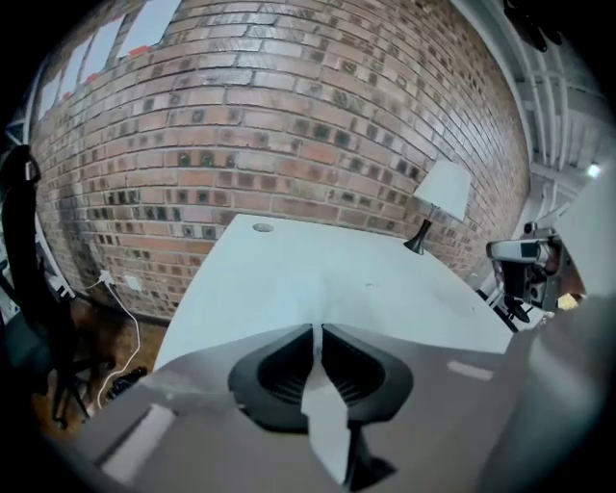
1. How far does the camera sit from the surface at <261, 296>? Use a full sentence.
The depth of the surface at <261, 296> is 8 in.
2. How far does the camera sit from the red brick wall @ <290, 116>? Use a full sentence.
The depth of the red brick wall @ <290, 116> is 13 in.
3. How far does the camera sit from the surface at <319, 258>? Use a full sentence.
The depth of the surface at <319, 258> is 13 in.
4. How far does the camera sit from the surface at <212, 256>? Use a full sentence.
The depth of the surface at <212, 256> is 9 in.
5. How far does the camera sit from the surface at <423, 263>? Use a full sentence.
The depth of the surface at <423, 263> is 18 in.
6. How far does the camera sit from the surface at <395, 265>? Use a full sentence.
The depth of the surface at <395, 265> is 15 in.
